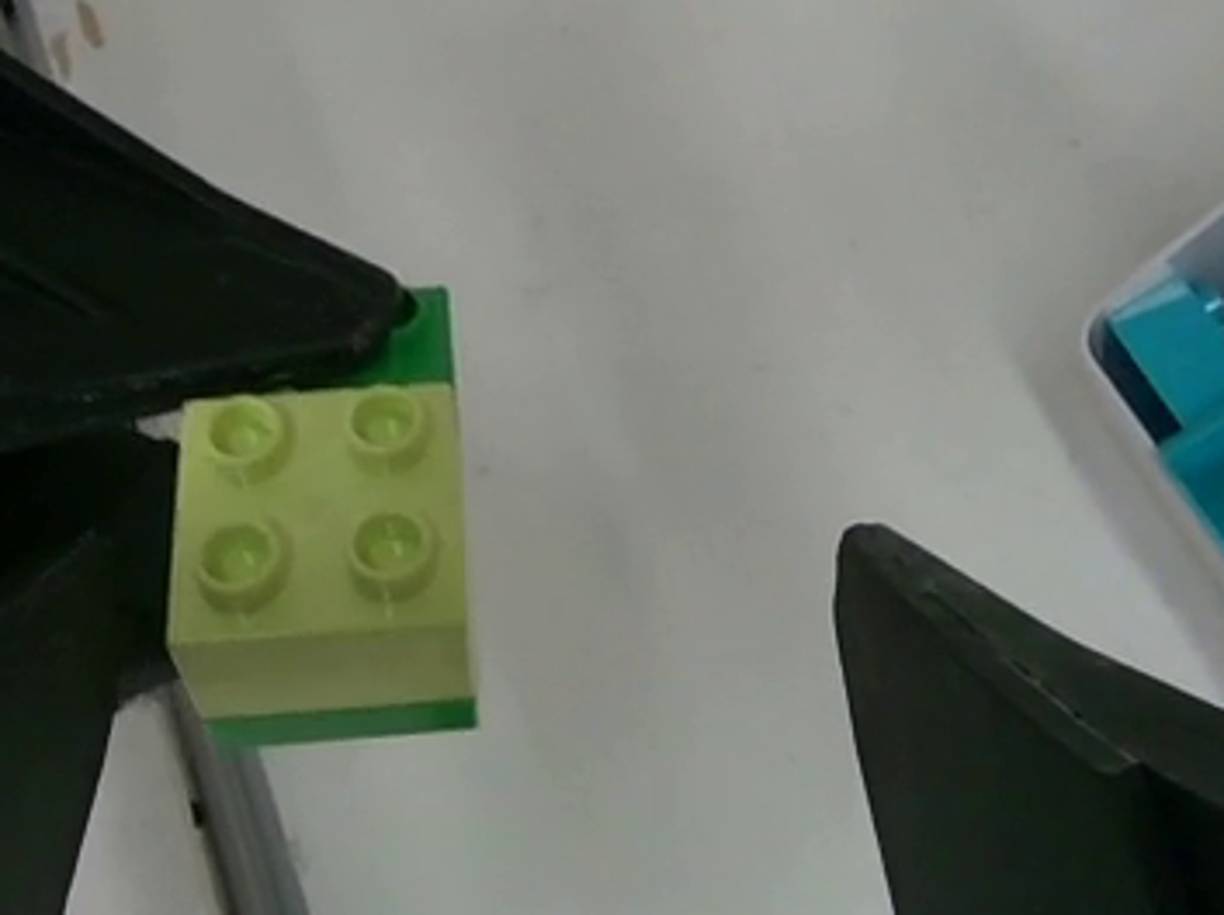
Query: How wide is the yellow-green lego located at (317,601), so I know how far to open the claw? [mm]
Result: 32mm
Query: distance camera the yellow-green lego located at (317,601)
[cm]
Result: 14.6cm
